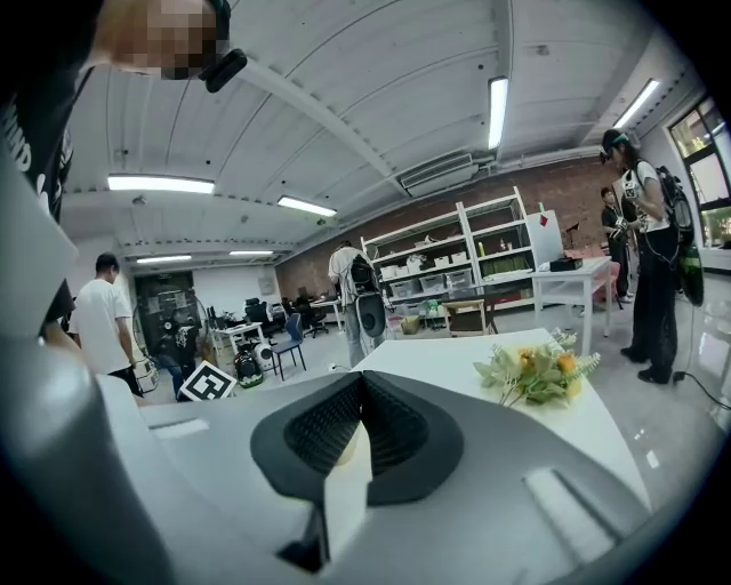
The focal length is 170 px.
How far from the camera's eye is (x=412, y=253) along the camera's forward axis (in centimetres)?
309.2

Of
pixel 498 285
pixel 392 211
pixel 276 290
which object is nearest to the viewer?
pixel 498 285

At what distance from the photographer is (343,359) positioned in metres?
2.392

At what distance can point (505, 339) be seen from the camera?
421 millimetres

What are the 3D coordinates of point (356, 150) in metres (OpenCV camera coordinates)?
(-0.075, -1.733, 1.819)

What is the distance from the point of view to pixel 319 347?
304.7 centimetres

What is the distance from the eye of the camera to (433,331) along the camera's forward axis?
254.4 cm

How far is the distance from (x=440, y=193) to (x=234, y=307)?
5.782 metres

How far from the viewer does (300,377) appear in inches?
78.27

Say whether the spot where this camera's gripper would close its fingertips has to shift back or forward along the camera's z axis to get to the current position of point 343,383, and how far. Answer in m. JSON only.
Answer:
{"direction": "back", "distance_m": 0.022}

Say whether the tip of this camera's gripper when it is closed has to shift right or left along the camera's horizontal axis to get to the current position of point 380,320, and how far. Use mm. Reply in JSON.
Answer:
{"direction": "right", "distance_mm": 183}

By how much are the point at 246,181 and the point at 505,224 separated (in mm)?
3980

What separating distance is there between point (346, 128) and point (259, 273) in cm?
465.4

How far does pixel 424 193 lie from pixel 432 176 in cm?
58.9

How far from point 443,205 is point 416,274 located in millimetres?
1519

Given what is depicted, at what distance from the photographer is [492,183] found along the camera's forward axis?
2473 mm

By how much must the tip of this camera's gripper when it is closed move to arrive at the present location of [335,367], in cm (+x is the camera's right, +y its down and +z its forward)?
(-35.8, 98.3, 203.8)

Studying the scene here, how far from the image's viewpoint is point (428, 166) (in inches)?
95.19

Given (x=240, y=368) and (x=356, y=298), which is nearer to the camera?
(x=356, y=298)

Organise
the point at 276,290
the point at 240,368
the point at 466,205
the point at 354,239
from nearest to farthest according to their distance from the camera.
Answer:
1. the point at 240,368
2. the point at 466,205
3. the point at 354,239
4. the point at 276,290

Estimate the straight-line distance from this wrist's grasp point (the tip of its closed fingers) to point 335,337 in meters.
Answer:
3.608

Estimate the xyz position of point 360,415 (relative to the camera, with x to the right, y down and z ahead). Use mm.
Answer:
(-2, 81, 96)

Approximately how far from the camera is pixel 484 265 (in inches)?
98.12

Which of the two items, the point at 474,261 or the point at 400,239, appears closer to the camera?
the point at 474,261

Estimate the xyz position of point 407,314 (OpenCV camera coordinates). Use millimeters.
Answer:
(786, 462, 2994)

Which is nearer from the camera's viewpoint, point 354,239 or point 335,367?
point 335,367

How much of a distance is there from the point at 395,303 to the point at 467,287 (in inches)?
51.48
